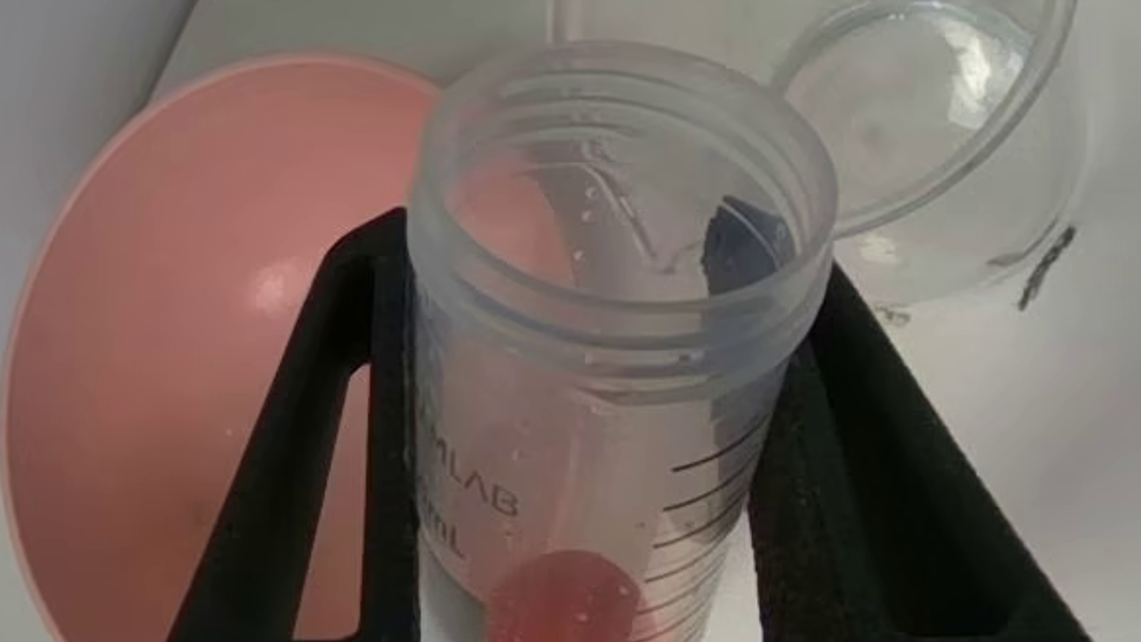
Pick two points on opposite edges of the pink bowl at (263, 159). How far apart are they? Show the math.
Physical span ≈ 13.6 cm
Edges: (32, 583), (313, 55)
Span in the image = √((313 − 32)² + (583 − 55)²) = 598 px
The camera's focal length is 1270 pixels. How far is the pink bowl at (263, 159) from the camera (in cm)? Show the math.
Depth = focal length × physical span ÷ span in the image = 1270 × 13.6 ÷ 598 = 28.9 cm
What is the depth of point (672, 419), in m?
0.100
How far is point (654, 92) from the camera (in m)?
0.117
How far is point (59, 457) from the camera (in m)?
0.305
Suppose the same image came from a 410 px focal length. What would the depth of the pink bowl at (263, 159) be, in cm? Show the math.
Depth = focal length × physical span ÷ span in the image = 410 × 13.6 ÷ 598 = 9.3 cm
